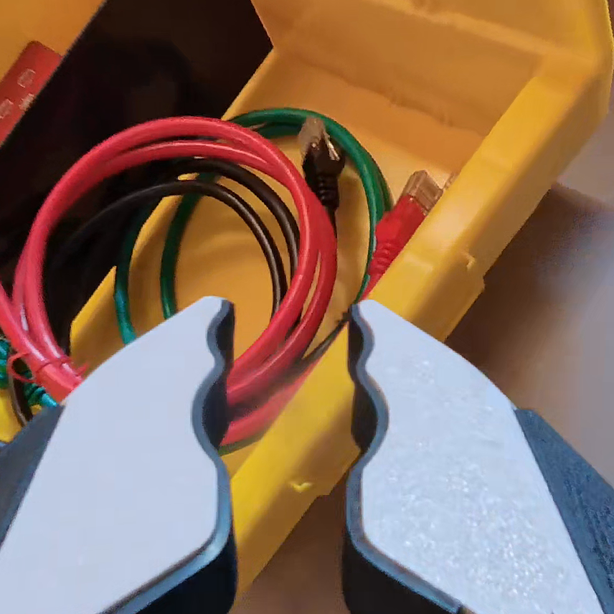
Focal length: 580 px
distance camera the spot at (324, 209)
around 199 mm
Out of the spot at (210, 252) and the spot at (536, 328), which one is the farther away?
the spot at (210, 252)
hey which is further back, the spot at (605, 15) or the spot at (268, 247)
the spot at (268, 247)
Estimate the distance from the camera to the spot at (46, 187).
around 222 mm
